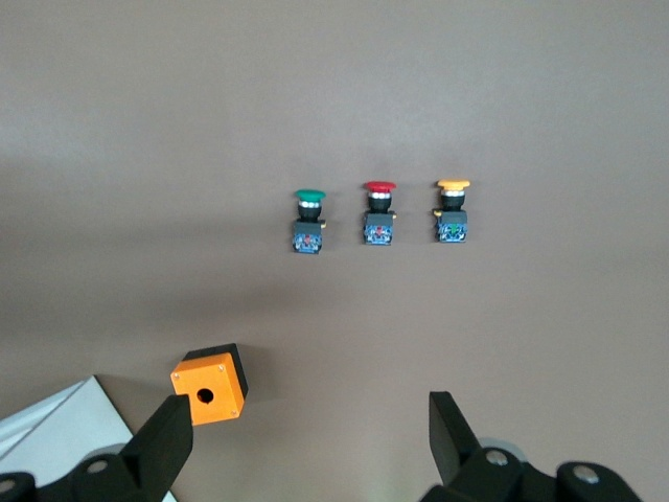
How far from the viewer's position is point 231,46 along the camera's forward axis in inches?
18.98

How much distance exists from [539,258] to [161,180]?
509 millimetres

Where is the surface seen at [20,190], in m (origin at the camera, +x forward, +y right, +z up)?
(0.517, -0.409, 0.080)

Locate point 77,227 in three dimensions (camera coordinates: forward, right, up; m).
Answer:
(0.528, -0.341, 0.033)

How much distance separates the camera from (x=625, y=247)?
1.770 feet

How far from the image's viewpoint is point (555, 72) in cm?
49.1

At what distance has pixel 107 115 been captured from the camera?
0.499 m

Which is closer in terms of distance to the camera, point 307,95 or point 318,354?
point 307,95

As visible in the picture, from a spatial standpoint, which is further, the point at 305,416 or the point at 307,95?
the point at 305,416

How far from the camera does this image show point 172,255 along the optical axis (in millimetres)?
538

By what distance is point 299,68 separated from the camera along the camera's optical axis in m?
0.488

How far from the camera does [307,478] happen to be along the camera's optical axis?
24.20 inches

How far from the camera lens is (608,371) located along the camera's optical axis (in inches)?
22.83

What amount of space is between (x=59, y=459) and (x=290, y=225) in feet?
1.248

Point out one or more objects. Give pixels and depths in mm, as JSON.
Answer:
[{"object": "green button", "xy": [308, 220], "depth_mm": 511}]

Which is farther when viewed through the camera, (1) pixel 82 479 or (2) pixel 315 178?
(2) pixel 315 178

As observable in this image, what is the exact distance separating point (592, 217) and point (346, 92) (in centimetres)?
36.0

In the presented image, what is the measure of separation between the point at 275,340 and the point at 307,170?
0.237 m
